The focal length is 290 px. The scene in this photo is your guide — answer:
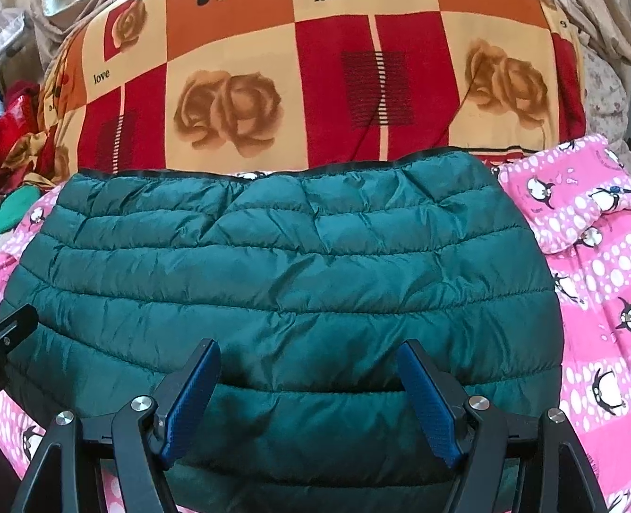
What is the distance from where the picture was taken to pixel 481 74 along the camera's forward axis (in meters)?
0.387

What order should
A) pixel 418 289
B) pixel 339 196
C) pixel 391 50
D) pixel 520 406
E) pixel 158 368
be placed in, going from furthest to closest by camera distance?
1. pixel 391 50
2. pixel 339 196
3. pixel 418 289
4. pixel 158 368
5. pixel 520 406

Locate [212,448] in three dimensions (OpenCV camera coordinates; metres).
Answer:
(-0.046, 0.086, 0.105)

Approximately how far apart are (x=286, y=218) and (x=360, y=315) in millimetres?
87

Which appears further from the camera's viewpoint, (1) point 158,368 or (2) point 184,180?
(2) point 184,180

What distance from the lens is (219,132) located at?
1.475 ft

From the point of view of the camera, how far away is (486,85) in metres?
0.393

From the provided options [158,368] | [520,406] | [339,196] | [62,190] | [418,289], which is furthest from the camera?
[62,190]

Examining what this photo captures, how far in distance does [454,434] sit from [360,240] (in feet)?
0.439

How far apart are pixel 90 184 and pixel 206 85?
0.979 ft

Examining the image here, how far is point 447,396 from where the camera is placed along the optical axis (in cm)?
7.7

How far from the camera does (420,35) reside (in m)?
0.370

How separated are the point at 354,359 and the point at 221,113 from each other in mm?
467

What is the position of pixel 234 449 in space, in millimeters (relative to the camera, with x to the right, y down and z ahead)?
(-36, 85, 105)

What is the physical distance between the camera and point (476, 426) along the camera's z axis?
2.50 inches

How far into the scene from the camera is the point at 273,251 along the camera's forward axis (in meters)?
0.173

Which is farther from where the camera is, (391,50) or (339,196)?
(391,50)

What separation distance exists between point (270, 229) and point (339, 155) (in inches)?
11.74

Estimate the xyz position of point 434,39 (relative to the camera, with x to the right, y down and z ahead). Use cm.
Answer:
(20.8, -37.3, 36.8)

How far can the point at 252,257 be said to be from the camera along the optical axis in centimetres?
16.6

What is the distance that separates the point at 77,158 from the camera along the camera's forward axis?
19.17 inches

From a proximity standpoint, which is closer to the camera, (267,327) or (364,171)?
(267,327)

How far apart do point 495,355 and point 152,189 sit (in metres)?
0.287
